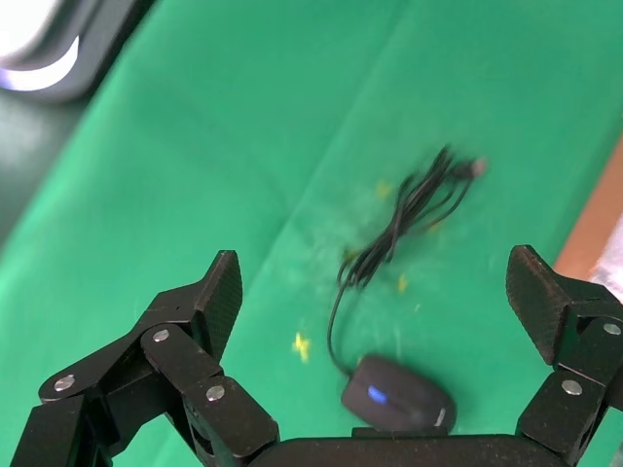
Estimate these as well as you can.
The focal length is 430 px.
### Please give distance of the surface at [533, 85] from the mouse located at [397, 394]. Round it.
A straight line from the surface at [533, 85] to the mouse located at [397, 394] would be 30 cm long.

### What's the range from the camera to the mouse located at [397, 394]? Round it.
The image puts the mouse located at [397, 394] at a depth of 37 cm.

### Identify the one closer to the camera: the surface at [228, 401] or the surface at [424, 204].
Of the surface at [228, 401] and the surface at [424, 204], the shallower in depth is the surface at [228, 401].

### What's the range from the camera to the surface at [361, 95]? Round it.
The distance between the camera and the surface at [361, 95] comes out to 34 cm.

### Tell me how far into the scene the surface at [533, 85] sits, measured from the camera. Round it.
The image puts the surface at [533, 85] at a depth of 37 cm.

